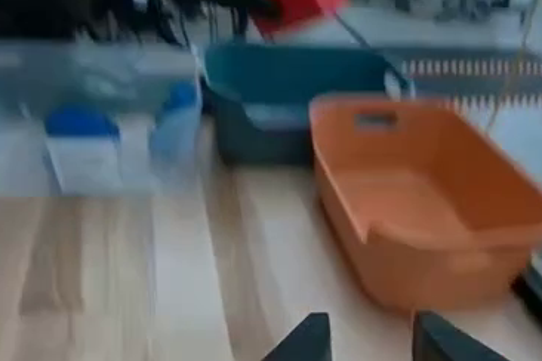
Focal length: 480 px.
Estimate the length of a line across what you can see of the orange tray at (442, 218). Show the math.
True span ≈ 21.7 cm
Opposite edges: (311, 113), (508, 288)
Apparent span = √((508 - 311)² + (288 - 113)²) = 264 px
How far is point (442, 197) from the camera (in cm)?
46.8
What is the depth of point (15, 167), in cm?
38.4
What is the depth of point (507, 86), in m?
3.281
